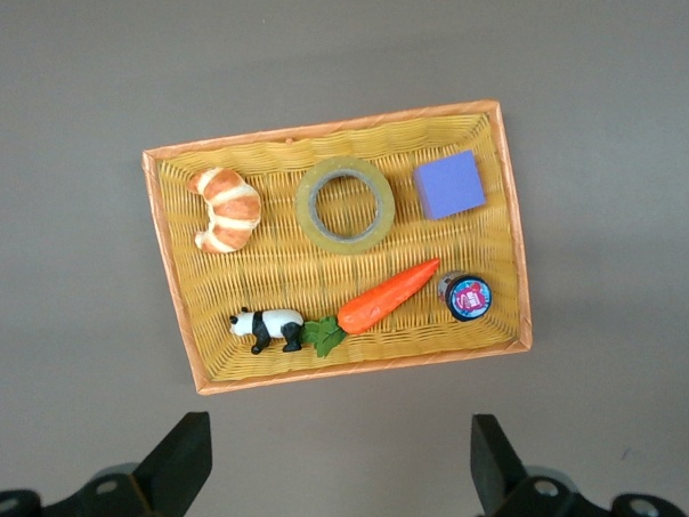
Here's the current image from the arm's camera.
For the basket near column 280, row 271 versus the tape in the camera frame, the vertical direction is down.
Direction to move the gripper sideways, away from the basket near column 280, row 271: right.
